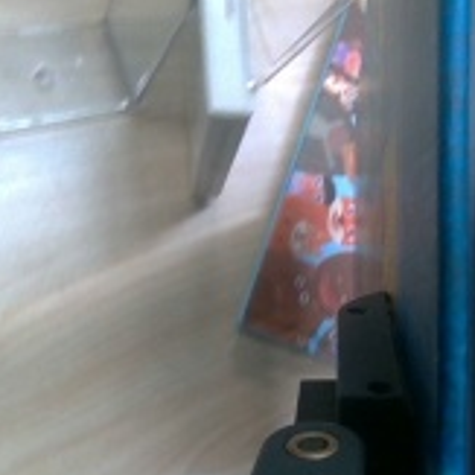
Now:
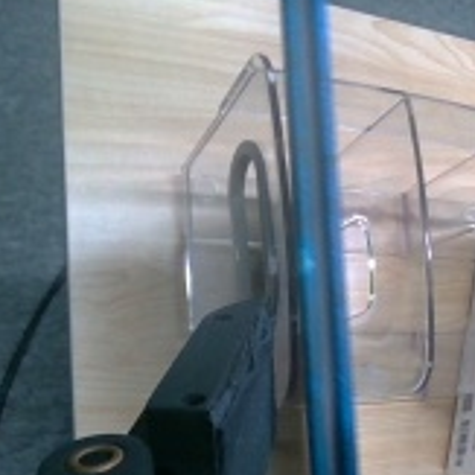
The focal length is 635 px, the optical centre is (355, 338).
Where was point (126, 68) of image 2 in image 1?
out of view
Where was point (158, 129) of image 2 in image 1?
out of view
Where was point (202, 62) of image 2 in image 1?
out of view
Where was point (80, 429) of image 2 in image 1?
out of view
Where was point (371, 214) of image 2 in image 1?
out of view
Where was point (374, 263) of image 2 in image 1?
out of view
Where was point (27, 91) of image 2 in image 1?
out of view
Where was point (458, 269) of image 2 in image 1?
out of view
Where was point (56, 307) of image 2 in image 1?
out of view
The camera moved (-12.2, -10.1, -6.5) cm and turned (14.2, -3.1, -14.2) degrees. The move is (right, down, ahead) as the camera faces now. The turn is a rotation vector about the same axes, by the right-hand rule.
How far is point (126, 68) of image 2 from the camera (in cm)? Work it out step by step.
Same point in image 1: out of view, so can't triangulate
Estimated depth: about 36.9 cm
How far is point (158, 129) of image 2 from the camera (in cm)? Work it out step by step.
Same point in image 1: out of view, so can't triangulate
Estimated depth: about 37.4 cm
